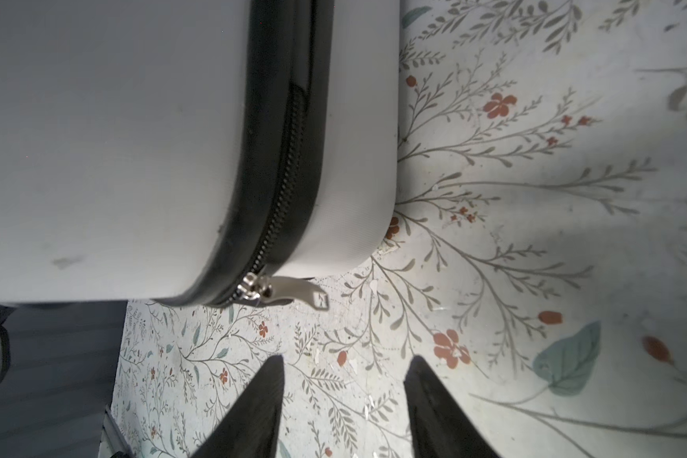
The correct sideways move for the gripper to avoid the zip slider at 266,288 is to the right.
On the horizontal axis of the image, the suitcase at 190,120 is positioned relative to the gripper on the left.
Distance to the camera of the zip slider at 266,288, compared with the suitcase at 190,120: farther.
